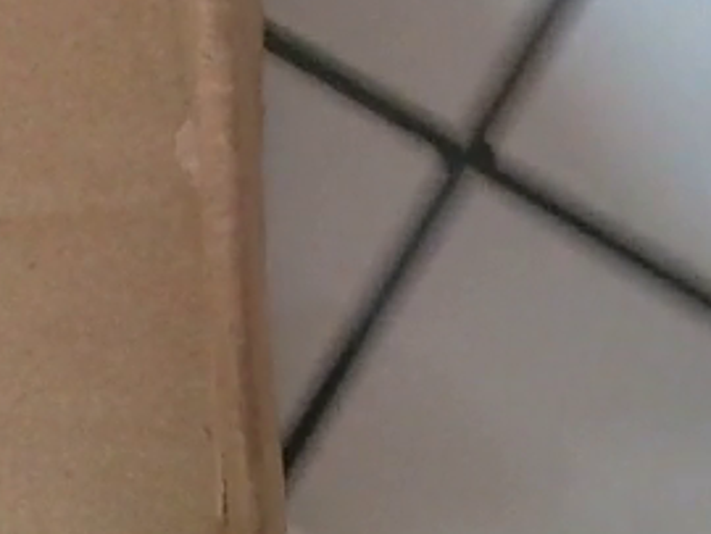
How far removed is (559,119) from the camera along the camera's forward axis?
0.142 meters

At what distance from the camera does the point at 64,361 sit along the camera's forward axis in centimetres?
12.6

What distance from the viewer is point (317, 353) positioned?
135mm

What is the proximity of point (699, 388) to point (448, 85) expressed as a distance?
0.051 meters

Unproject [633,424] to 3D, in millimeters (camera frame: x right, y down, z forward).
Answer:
(36, 21, 139)

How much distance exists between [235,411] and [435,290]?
31 mm

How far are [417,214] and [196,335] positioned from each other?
1.32 inches

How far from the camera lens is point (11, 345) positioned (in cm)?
12.5

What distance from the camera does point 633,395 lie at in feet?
0.456

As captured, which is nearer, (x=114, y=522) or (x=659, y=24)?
(x=114, y=522)

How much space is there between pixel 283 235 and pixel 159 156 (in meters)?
0.019

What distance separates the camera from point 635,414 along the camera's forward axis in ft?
0.455

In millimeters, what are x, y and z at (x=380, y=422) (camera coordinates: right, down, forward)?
(3, 20, 135)

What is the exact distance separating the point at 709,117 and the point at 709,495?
1.97 inches

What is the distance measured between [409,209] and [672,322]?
38 millimetres

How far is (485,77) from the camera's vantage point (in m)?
0.142

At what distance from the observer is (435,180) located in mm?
139

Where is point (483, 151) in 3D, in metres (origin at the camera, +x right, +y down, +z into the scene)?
(0.017, -0.015, 0.140)

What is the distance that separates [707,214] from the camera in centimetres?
14.3
